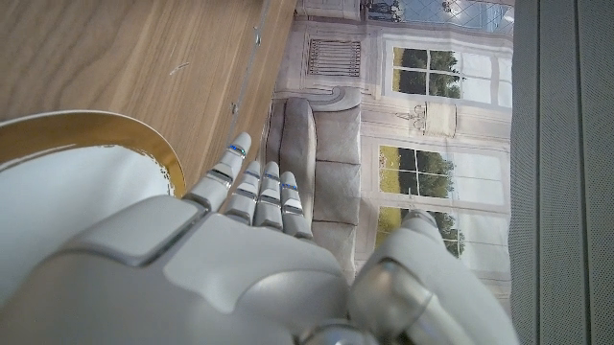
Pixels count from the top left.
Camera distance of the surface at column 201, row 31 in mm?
285 mm
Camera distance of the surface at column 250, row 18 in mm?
433 mm
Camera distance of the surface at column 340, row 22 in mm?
813 mm
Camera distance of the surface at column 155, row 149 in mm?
232 mm
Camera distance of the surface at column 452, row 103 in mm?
781 mm
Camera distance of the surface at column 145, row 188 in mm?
232 mm
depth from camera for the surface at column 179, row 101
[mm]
271 mm
